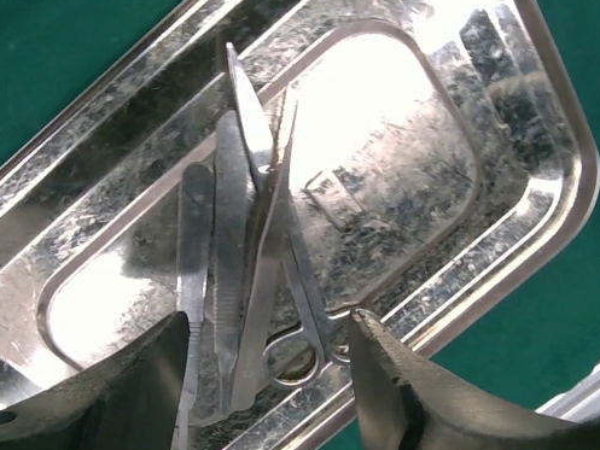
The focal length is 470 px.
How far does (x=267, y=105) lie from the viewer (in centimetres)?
15.7

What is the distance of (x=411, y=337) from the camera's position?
8.03 inches

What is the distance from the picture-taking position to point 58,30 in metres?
0.134

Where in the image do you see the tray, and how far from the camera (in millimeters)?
(543, 126), 184 millimeters

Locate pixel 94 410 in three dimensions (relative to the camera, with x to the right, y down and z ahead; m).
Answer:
(-0.033, 0.030, 0.075)

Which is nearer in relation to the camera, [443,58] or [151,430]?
[151,430]

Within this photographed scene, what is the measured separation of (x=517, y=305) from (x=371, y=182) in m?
0.102

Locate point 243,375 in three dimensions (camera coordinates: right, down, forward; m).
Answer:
(-0.023, 0.062, 0.191)

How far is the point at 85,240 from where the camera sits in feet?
0.515

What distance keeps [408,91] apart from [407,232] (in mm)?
54

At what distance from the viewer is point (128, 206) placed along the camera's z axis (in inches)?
6.17

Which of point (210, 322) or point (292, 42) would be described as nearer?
point (292, 42)

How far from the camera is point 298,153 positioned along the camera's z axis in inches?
6.50

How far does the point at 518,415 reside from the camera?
0.227ft

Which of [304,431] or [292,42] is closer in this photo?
[292,42]

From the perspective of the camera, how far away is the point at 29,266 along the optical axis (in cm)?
15.5

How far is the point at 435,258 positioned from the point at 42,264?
148 millimetres

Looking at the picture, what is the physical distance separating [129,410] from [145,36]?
106mm

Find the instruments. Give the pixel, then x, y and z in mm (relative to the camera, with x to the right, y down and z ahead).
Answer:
(244,223), at (-20, 0, 169)
